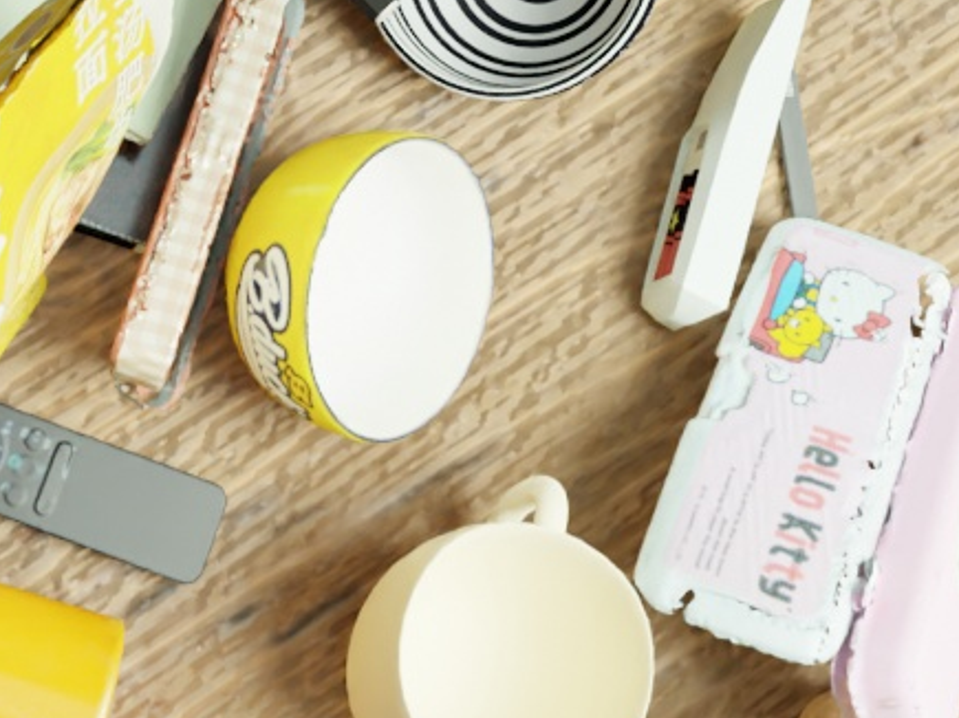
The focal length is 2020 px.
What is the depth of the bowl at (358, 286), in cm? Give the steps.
Opposite edges: (364, 131), (364, 442)
Physical span ~ 11.9 cm
Span in pixels = 442 - 131 = 311 px
Distance from the camera = focal length * physical span / span in pixels = 2020 * 11.9 / 311 = 77.3 cm
